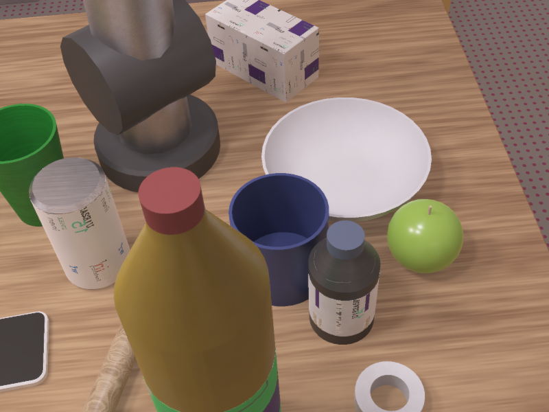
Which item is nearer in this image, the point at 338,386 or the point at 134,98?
the point at 338,386

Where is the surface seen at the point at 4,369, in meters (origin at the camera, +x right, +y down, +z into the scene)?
(-0.238, 0.144, 0.614)

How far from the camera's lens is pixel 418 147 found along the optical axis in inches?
28.96

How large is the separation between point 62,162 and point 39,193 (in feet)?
0.128

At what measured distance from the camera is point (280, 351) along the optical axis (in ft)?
2.044

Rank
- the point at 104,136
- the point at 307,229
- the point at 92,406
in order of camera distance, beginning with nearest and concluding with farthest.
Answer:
the point at 92,406
the point at 307,229
the point at 104,136

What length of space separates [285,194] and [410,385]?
0.207 metres

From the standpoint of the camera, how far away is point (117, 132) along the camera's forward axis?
2.268 feet

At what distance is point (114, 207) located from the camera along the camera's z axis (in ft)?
2.078

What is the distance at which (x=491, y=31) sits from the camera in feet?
7.757

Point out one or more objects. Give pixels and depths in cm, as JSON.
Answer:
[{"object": "can", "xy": [80, 221], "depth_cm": 59.7}, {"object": "box", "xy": [264, 46], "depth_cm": 80.1}, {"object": "cup", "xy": [20, 142], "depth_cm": 72.1}]

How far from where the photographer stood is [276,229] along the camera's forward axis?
0.702 metres

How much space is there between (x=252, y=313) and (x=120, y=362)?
0.263m

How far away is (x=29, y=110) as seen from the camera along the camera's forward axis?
0.697 metres

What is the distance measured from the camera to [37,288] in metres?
0.679

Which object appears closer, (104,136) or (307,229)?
(307,229)

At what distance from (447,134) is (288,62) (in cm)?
19.9

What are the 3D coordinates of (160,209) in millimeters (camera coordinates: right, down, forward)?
(-54, 1, 326)
